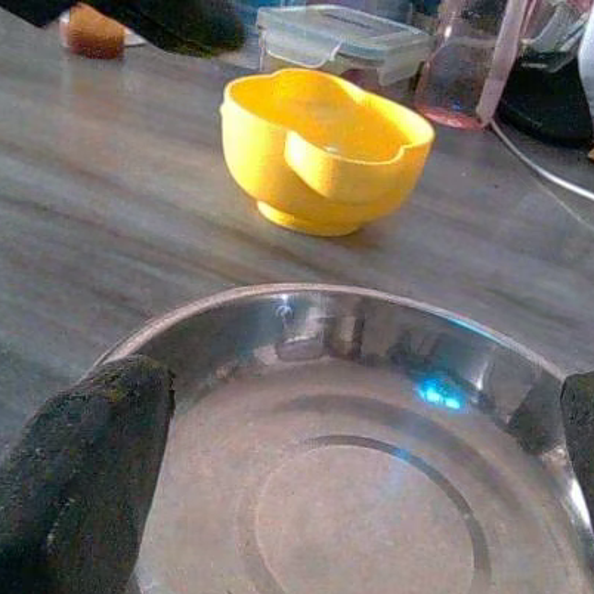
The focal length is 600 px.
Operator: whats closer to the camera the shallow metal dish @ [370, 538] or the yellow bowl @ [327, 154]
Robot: the shallow metal dish
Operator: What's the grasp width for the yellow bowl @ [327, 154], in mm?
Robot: approximately 94 millimeters
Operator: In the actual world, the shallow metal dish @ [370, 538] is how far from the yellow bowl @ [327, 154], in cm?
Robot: approximately 15.8 centimeters
